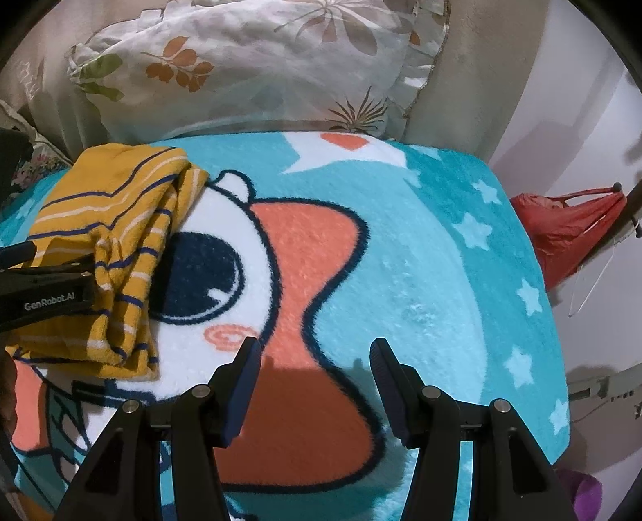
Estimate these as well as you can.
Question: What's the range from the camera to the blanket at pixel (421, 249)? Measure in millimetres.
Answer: 234 millimetres.

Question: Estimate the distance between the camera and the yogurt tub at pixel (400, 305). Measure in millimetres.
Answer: I can't find the yogurt tub in this picture.

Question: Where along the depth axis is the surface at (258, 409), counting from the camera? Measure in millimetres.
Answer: 146 millimetres.

